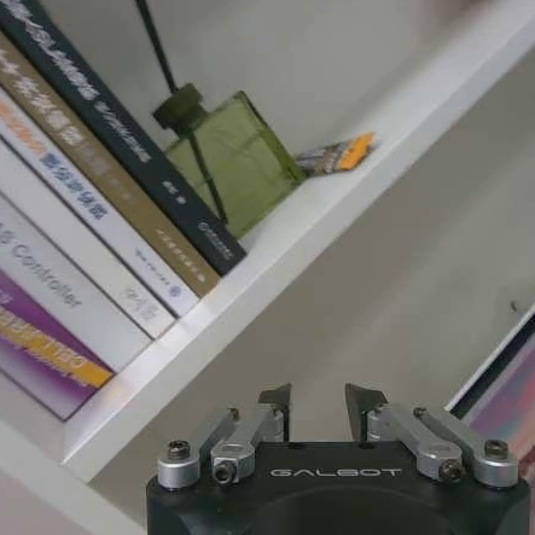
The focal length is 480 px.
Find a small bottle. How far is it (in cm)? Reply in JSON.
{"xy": [253, 170], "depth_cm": 38.4}
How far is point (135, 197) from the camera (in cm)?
29.4
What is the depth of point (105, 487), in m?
0.266
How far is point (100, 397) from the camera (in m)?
0.291
